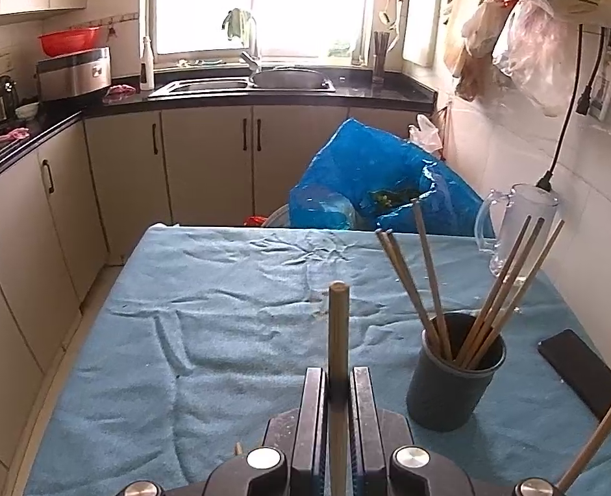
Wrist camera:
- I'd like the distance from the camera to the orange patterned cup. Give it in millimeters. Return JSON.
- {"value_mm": null}
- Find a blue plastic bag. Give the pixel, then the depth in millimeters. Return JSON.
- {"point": [374, 185], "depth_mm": 954}
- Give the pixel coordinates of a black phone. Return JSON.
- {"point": [586, 373]}
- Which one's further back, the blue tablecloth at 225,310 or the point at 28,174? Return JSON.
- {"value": "point at 28,174"}
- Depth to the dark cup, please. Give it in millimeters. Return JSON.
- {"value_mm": 313}
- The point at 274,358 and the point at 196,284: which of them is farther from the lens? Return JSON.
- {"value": "point at 196,284"}
